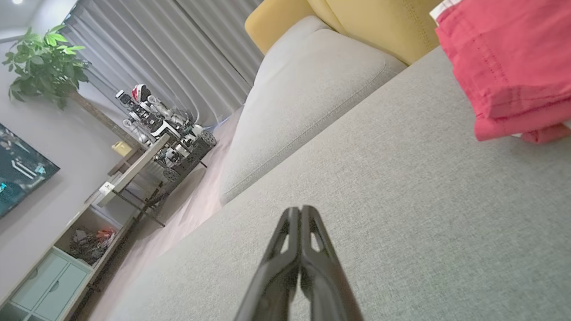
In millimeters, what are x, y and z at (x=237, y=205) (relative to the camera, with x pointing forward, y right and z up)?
(494, -82, -76)

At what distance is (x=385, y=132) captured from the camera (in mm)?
330

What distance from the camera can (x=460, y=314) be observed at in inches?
6.12

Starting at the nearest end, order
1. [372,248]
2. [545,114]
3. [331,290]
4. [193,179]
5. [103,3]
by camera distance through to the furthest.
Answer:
[331,290]
[545,114]
[372,248]
[193,179]
[103,3]

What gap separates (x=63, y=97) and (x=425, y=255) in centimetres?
390.6

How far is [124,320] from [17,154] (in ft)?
9.358

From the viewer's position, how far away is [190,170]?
290.0 centimetres

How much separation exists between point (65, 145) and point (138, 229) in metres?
1.104

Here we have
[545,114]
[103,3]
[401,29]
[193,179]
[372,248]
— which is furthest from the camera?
[103,3]

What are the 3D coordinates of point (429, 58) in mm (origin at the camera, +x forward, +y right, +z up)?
(413, 201, 142)

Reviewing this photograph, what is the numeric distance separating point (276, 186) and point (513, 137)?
29.1 cm

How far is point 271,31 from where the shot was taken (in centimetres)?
279.6

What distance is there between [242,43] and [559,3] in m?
3.793

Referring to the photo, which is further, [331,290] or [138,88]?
[138,88]

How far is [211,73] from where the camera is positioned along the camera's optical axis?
3844mm

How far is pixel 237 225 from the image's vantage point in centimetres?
42.3

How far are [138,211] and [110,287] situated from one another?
0.905 m

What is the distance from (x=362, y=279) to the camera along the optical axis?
0.211 m

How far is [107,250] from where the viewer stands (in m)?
2.349

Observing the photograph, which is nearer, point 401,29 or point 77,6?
point 401,29

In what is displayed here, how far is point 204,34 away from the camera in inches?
143.64

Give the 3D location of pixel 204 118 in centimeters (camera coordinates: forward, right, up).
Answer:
(414.1, -112.1, 56.8)

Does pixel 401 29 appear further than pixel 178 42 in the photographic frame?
No
